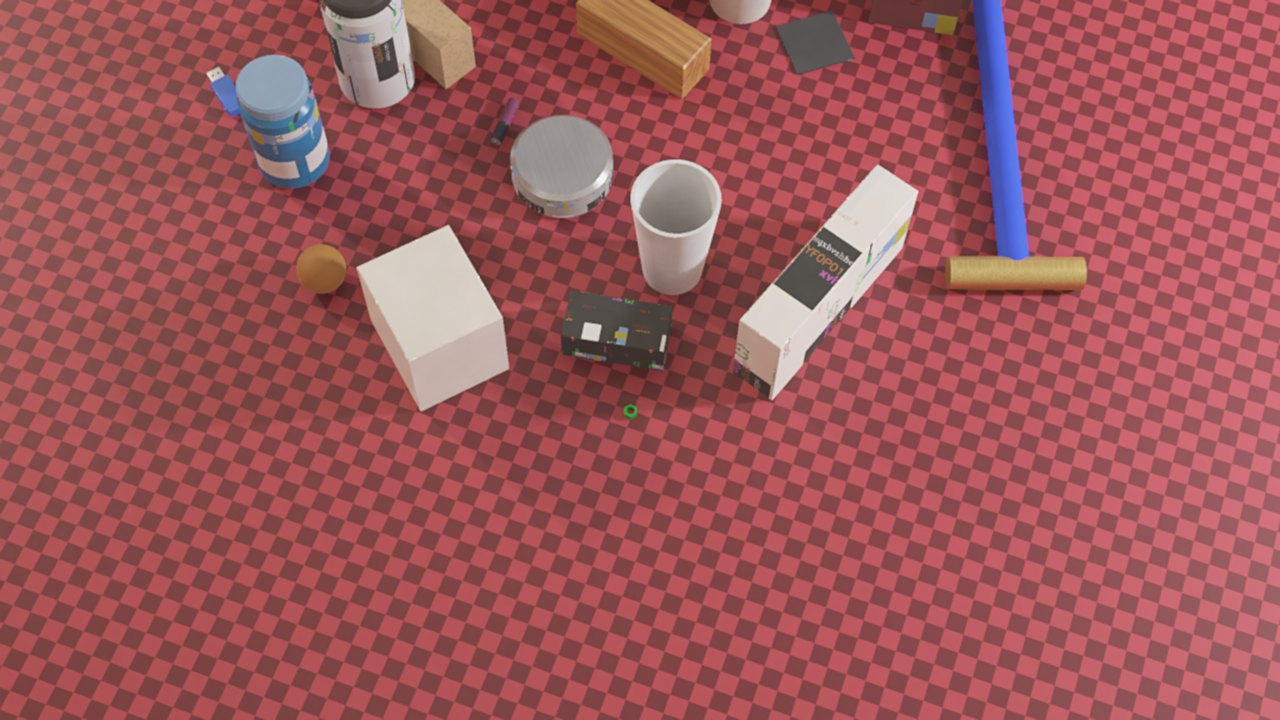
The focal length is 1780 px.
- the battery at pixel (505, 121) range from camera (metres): 1.5
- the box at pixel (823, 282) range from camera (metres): 1.4
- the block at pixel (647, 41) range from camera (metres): 1.5
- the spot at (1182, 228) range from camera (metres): 1.5
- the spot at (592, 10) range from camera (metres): 1.5
